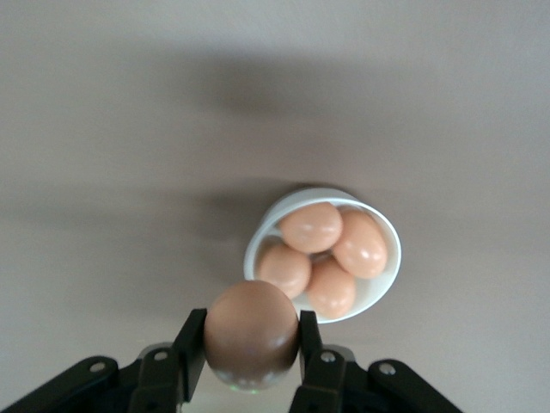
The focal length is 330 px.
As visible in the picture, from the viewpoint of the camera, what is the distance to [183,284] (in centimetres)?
31.4

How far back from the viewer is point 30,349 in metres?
0.34

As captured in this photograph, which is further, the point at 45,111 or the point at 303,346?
the point at 45,111

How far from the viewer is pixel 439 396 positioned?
96 millimetres

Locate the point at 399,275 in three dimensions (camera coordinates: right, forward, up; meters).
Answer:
(0.121, 0.329, -0.067)

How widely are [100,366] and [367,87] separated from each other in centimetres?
23.1

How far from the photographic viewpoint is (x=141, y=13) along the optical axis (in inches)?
8.38

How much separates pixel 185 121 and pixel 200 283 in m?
0.15

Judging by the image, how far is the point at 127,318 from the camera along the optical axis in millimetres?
329

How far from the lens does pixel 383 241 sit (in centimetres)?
26.1

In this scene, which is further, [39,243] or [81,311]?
[81,311]

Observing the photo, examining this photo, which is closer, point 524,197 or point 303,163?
point 303,163

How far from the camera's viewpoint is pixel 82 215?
0.901 ft

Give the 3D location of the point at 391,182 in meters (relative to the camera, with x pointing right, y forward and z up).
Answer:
(0.096, 0.280, 0.021)

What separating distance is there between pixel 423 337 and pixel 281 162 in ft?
0.87

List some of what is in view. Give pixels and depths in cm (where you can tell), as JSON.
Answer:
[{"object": "orange-brown egg", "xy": [252, 331], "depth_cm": 13.2}, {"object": "round white bowl", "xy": [259, 231]}]

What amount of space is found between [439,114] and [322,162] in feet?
0.32

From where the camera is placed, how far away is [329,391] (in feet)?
0.30
